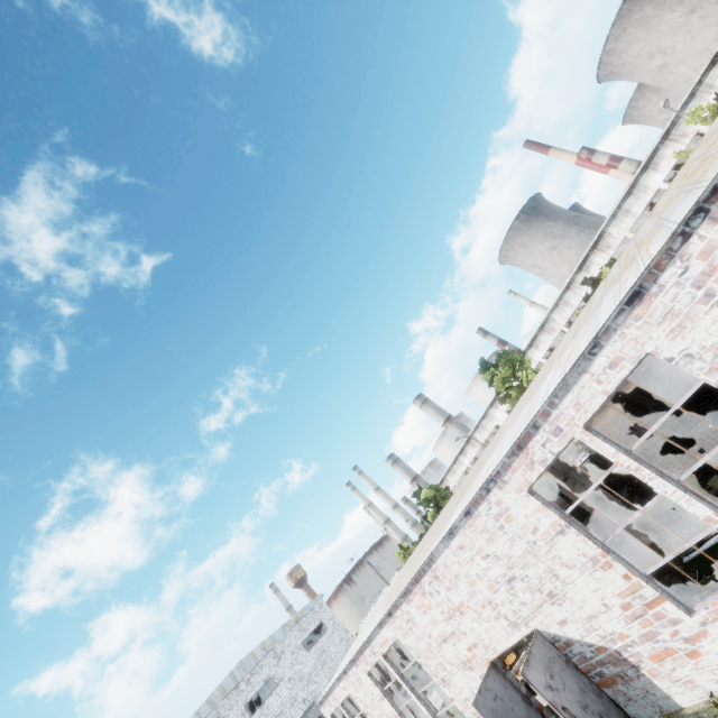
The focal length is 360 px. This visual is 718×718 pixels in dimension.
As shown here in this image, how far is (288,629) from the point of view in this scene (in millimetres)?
35750

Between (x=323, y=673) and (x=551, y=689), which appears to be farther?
(x=323, y=673)

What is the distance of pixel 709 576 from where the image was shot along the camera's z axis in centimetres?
691

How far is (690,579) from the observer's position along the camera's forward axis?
879cm

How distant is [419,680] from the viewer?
99.1 ft

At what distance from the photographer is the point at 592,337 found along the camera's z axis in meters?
5.96

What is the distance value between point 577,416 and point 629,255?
4264mm

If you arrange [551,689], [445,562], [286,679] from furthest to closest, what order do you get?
[286,679] → [445,562] → [551,689]

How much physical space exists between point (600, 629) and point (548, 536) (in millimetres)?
2087

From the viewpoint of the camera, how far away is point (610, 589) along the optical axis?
7.08 m

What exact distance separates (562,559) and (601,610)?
3.78ft

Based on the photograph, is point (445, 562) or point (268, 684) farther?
point (268, 684)

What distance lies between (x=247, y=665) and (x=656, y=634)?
37979mm

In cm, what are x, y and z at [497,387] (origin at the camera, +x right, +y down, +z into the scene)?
(941, 194, 2439)

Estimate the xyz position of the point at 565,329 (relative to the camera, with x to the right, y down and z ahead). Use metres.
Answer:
(21.21, -3.05, 36.78)

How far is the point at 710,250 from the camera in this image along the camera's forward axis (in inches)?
195

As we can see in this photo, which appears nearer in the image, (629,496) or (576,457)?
(629,496)

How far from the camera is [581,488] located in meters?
9.89

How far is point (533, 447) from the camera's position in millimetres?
7320

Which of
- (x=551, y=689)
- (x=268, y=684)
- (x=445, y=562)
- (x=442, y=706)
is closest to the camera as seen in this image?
(x=551, y=689)

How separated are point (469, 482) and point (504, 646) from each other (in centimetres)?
420

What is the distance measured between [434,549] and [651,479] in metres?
5.41

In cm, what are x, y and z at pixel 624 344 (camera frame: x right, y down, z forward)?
(434, -23, 588)
